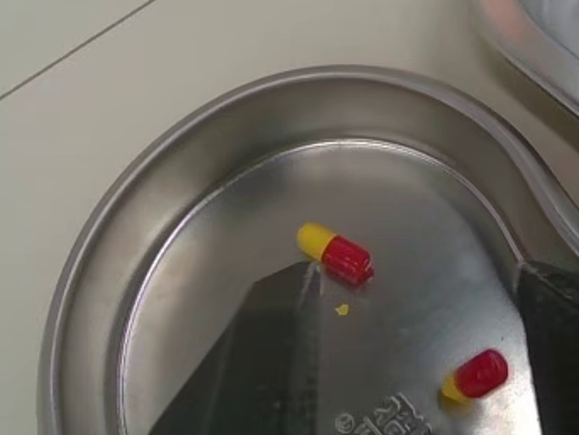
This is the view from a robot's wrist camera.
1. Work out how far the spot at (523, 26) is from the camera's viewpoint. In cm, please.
14.7 centimeters
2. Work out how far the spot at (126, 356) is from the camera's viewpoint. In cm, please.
15.3 centimeters
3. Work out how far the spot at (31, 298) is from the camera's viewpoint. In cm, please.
17.0 centimeters
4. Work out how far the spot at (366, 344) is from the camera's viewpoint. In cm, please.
14.5 centimeters
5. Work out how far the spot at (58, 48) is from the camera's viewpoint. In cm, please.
20.9 centimeters
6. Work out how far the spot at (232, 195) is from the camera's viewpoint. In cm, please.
16.6 centimeters
